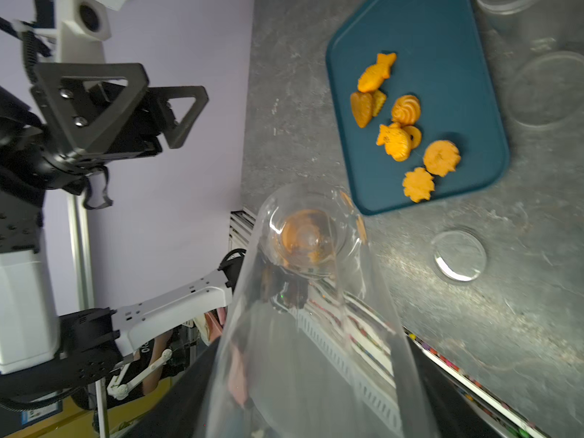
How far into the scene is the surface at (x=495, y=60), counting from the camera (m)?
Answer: 0.252 metres
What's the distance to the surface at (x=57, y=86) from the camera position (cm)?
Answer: 19.1 centimetres
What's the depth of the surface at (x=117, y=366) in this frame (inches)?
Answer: 16.4 inches
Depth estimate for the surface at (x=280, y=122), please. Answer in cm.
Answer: 59.0 centimetres
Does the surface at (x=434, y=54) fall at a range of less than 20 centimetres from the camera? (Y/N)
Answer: N
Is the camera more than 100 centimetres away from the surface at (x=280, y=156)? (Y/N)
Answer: N
